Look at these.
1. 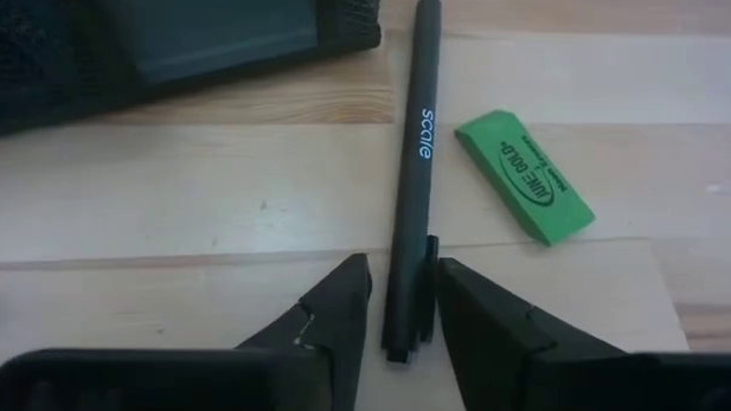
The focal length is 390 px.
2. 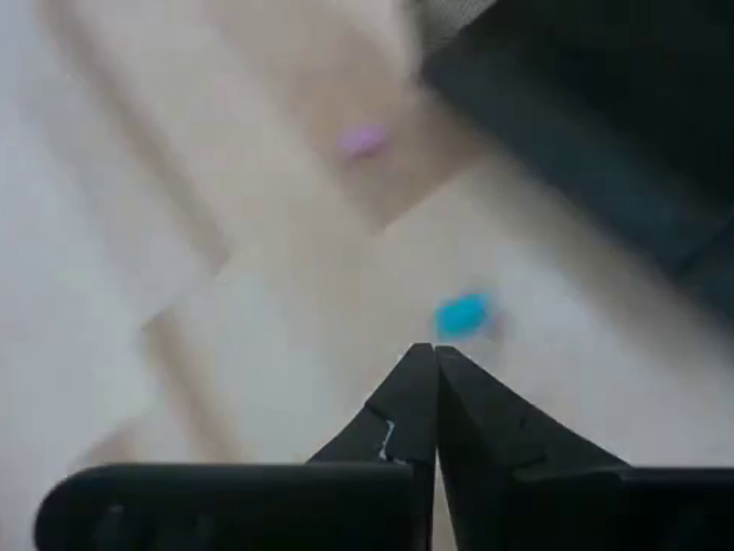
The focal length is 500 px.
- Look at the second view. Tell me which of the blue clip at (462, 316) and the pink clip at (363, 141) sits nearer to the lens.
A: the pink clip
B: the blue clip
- B
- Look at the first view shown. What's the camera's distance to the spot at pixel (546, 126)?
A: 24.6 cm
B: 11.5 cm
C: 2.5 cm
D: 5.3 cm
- B
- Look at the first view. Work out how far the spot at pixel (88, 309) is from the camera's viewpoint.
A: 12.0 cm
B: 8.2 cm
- B
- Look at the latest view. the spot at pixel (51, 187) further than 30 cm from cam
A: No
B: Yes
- A
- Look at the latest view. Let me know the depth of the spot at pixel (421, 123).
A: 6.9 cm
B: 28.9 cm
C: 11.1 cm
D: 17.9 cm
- D
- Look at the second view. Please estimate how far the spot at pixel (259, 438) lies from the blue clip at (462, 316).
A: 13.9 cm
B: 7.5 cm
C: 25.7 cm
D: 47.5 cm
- B
